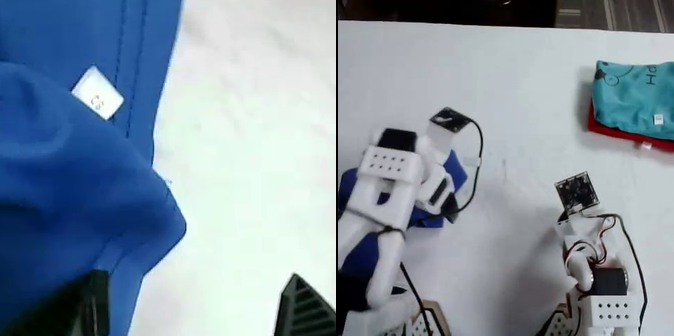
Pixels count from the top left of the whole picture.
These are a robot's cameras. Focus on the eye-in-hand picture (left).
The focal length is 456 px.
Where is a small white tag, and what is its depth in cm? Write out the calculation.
Pixel: (98, 91)
Opposite edges: (81, 78), (117, 109)
Size in pixels = sqrt((117 - 81)^2 + (109 - 78)^2) = 48 px
Real size: about 1.7 cm
Distance from the camera = focal length * real size / size in pixels = 456 * 1.7 / 48 = 16.1 cm
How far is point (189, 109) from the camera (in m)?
0.17
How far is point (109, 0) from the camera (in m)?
0.15
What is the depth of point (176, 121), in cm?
17.6
